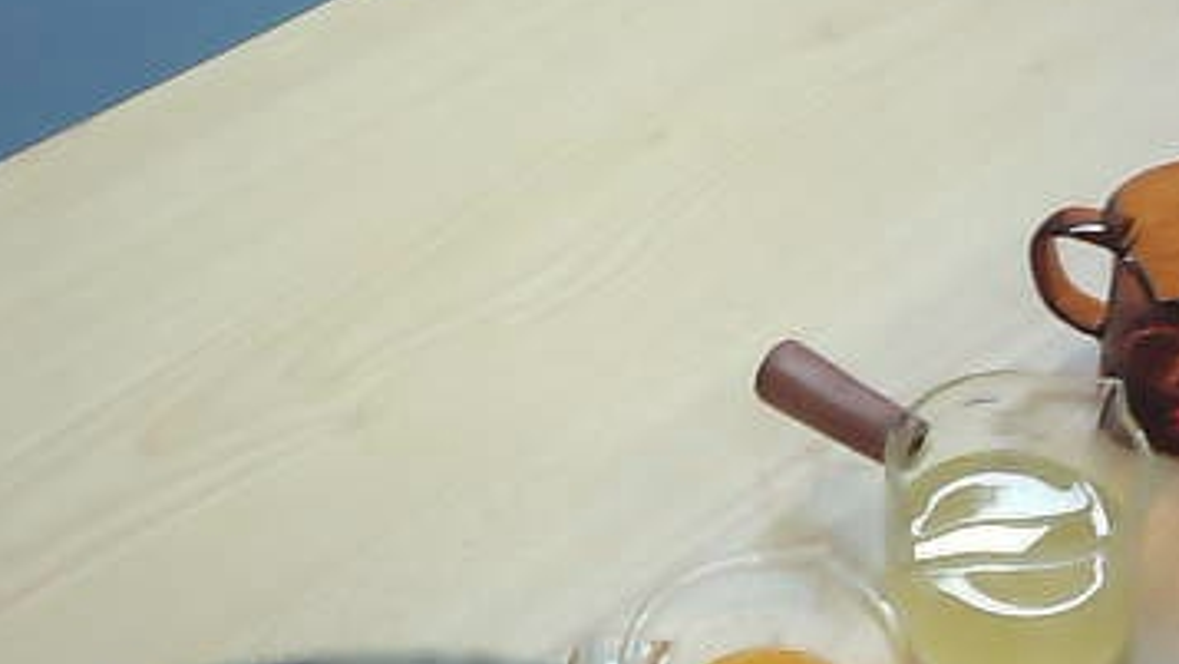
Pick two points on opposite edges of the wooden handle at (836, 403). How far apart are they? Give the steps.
True span: about 4.7 cm
Endpoints: (761, 361), (916, 448)
Span in the image = sqrt((916 - 761)^2 + (448 - 361)^2) = 178 px
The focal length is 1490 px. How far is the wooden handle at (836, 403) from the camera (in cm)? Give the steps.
Depth = focal length * true span / span in the image = 1490 * 4.7 / 178 = 39.3 cm
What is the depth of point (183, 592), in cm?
41.7
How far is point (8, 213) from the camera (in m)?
0.566
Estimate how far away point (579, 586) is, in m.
0.402
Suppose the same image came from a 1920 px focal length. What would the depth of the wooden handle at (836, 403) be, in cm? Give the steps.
Depth = focal length * true span / span in the image = 1920 * 4.7 / 178 = 50.7 cm
